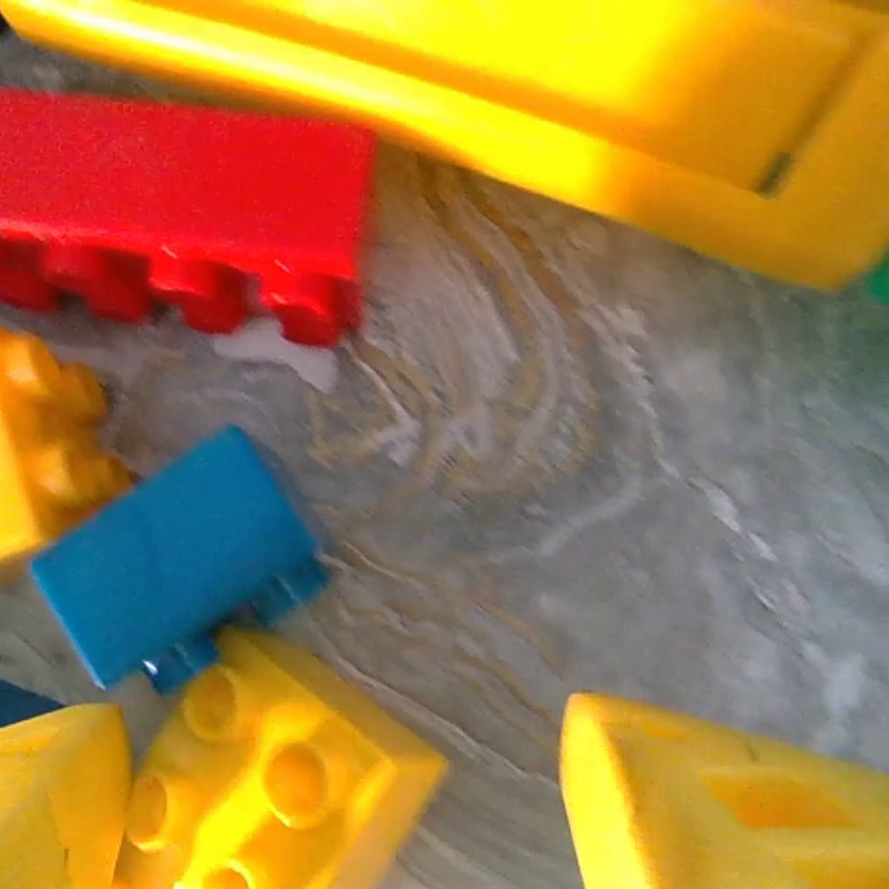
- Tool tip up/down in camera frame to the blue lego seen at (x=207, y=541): up
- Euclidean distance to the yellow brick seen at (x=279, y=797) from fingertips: 1 centimeter
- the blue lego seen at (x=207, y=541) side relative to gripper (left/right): left
